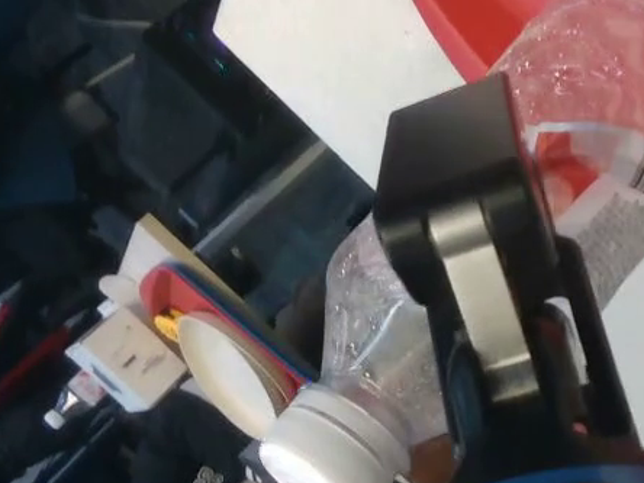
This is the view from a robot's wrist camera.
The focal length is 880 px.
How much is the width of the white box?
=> around 14cm
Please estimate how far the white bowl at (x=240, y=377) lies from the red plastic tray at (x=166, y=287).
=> around 17cm
